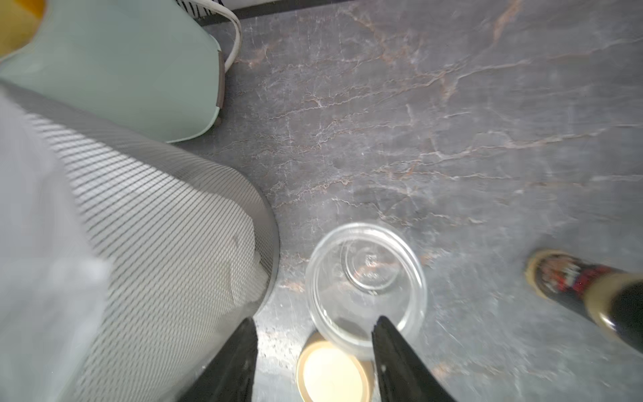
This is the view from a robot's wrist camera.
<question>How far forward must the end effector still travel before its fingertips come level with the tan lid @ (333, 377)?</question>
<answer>71 mm</answer>
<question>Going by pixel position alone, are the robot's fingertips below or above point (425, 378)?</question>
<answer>above</answer>
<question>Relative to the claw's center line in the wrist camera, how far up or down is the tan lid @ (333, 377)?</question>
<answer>down 173 mm</answer>
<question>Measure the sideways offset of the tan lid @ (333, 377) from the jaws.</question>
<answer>right 18 mm</answer>
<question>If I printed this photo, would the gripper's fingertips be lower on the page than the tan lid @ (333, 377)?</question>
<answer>no</answer>
